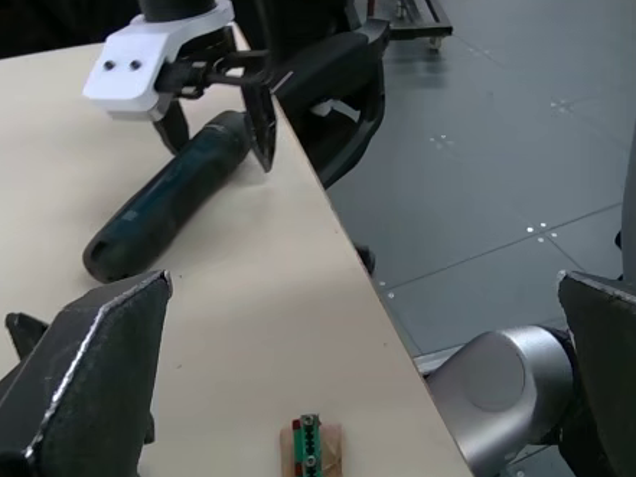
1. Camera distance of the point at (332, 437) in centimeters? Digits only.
27.6
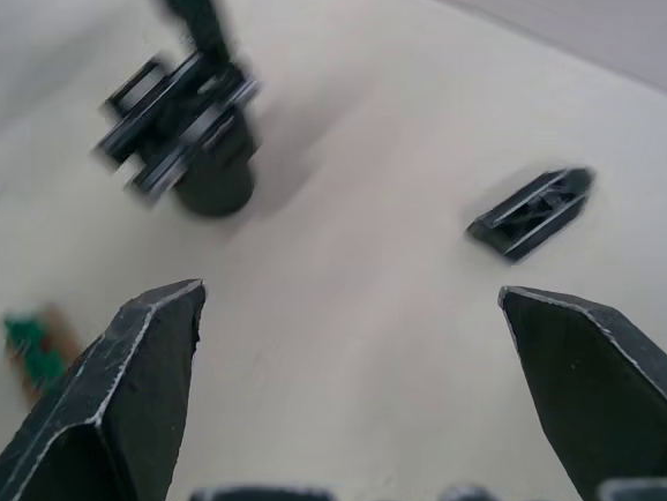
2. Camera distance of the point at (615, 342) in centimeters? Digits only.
6.8
